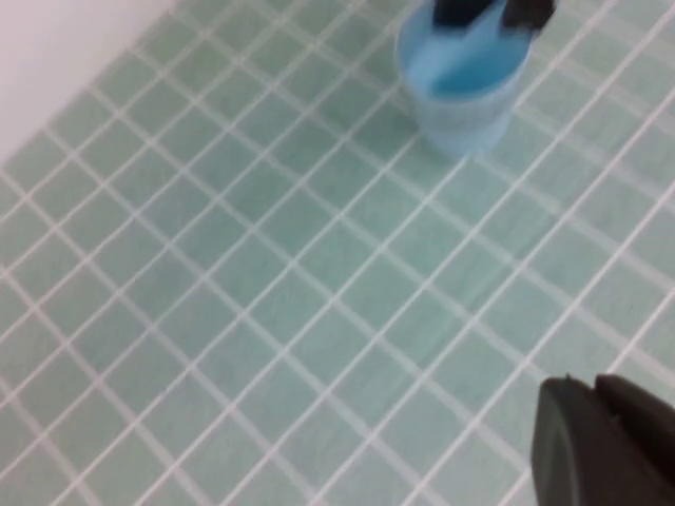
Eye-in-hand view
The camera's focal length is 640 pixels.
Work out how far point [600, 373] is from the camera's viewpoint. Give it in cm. From the viewpoint of this photo, point [600, 373] is 38.4 cm away.
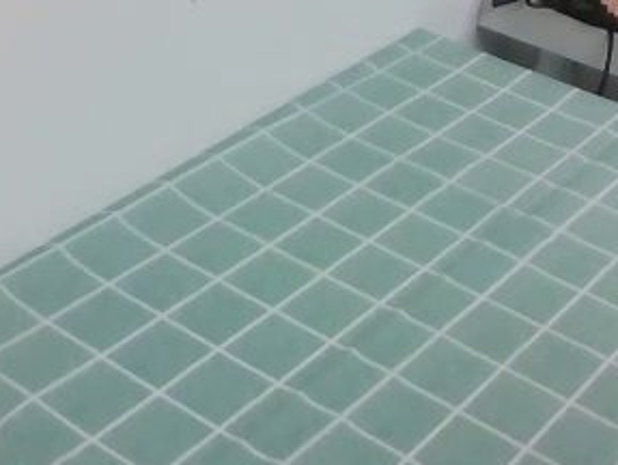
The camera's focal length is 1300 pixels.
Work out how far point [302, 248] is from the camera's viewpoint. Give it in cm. From the viewpoint of this photo, point [302, 248] is 75.9 cm away.
